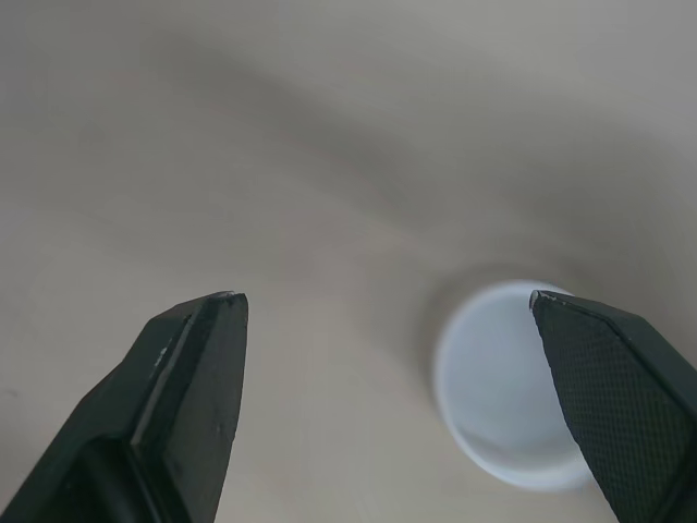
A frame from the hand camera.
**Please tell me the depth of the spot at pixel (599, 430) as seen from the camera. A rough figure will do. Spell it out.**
seven centimetres

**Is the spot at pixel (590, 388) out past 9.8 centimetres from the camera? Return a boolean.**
false

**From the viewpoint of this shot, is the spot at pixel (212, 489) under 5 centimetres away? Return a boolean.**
false

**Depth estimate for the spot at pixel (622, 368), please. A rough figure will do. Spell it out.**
seven centimetres

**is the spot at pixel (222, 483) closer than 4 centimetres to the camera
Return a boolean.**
false

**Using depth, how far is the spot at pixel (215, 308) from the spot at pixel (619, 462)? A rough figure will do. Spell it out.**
seven centimetres

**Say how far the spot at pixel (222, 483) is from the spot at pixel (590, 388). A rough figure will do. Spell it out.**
seven centimetres

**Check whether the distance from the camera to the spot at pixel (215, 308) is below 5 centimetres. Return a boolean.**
false

